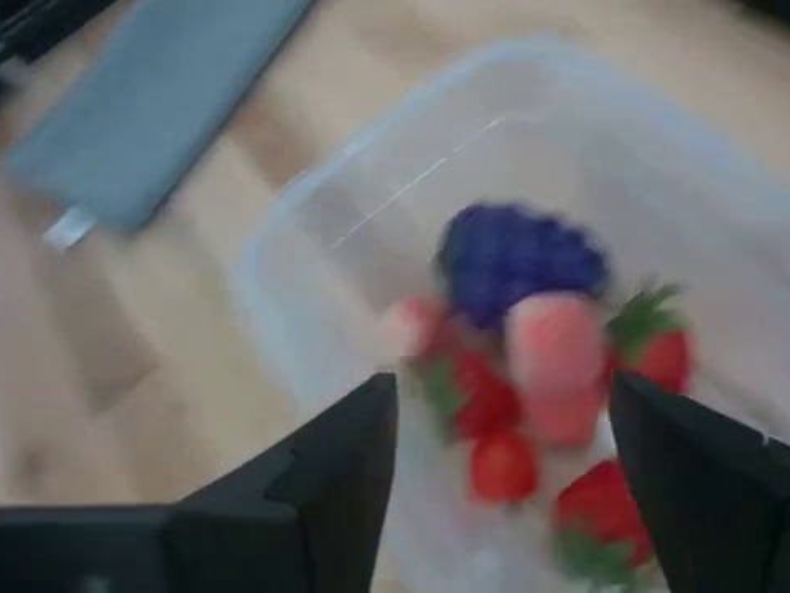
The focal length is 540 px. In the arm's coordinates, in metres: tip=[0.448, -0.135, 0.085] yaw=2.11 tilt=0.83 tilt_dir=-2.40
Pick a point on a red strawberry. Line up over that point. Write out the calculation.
Red strawberry: at (506, 468)
Where the gripper would land: (538, 457)
Error right in the image ≈ -0.011 m
Error up in the image ≈ -0.004 m
Image right, in the arm's axes = (cos(yaw), sin(yaw)) = (cos(2.11), sin(2.11)) = (-0.513, 0.858)
Image up, in the arm's axes = (-sin(yaw), cos(yaw)) = (-0.858, -0.513)
Move = error right * image right + error up * image up = -0.011 * (-0.513, 0.858) + (-0.004) * (-0.858, -0.513) = (0.009, -0.007) m
Goal = tip + move = (0.448, -0.135) + (0.009, -0.007) = (0.457, -0.142) m
Length of the move = sqrt(0.009^2 + (-0.007)^2) = 0.011 m
Lined up before the move (within 0.02 m)? 0.011 < 0.02, so yes
